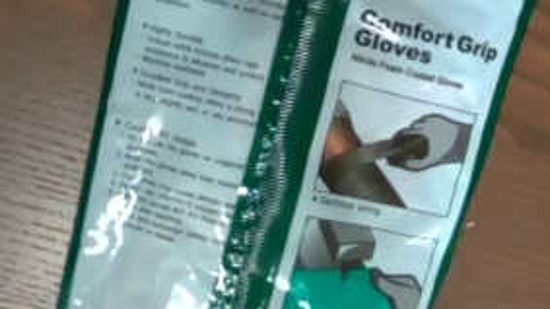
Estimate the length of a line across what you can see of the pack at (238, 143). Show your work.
Actual size ≈ 13.4 cm
Edge pixels: (97, 115), (470, 191)
Size in pixels = √((470 - 97)² + (191 - 115)²) = 381 px
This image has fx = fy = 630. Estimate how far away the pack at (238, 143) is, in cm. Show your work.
Depth = focal length × actual size / size in pixels = 630 × 13.4 / 381 = 22.2 cm
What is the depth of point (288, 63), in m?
0.209
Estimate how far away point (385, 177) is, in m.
0.222
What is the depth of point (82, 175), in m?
0.227
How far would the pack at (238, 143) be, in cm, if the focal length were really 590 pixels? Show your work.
Depth = focal length × actual size / size in pixels = 590 × 13.4 / 381 = 20.8 cm
